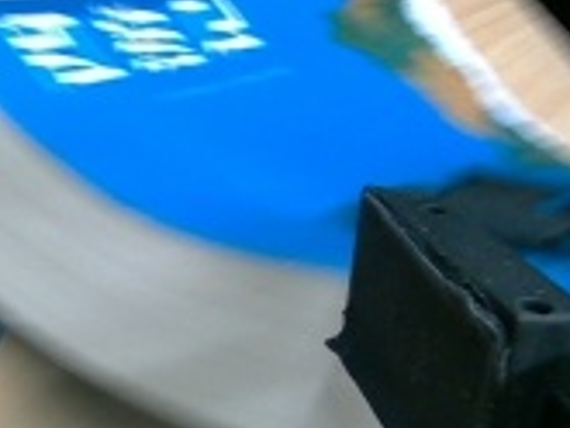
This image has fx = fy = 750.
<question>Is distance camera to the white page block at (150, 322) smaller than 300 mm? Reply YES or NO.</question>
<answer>YES.</answer>
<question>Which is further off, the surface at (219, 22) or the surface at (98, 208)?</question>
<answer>The more distant is the surface at (219, 22).</answer>
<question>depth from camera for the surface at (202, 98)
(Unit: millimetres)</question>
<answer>About 191 mm.</answer>
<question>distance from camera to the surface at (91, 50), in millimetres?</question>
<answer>It's roughly 177 mm from the lens.</answer>
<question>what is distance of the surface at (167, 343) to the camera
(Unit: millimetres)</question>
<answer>The surface at (167, 343) sits about 156 mm away.</answer>
